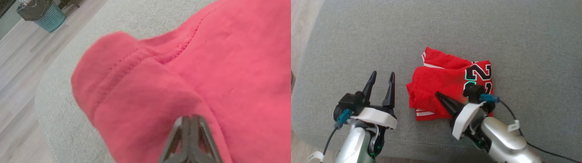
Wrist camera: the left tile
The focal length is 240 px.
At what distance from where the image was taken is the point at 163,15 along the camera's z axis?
0.877 ft

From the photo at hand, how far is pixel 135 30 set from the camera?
29.0cm

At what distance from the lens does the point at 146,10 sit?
1.014ft

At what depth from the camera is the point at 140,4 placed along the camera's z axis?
337 mm

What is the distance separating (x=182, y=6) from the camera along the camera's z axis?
0.828 ft

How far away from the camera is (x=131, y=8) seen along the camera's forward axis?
1.147 ft
